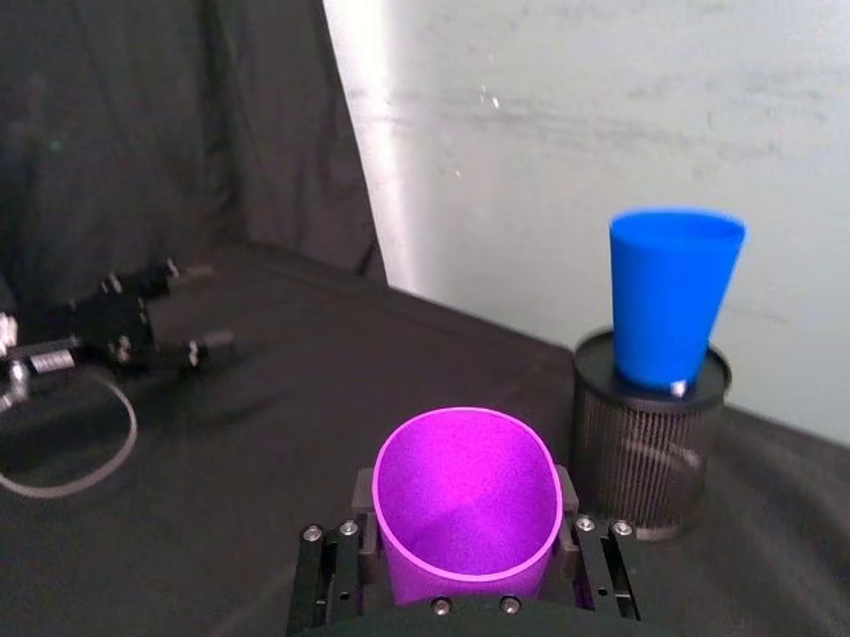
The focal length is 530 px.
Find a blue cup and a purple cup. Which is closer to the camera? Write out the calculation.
Blue cup: pixel (674, 255), depth ≈ 23.6 cm
Purple cup: pixel (465, 483), depth ≈ 17.2 cm
Compare the depths: 17.2 < 23.6
Closer: purple cup
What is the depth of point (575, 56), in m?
0.657
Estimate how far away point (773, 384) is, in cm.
63.9
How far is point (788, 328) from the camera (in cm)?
60.0
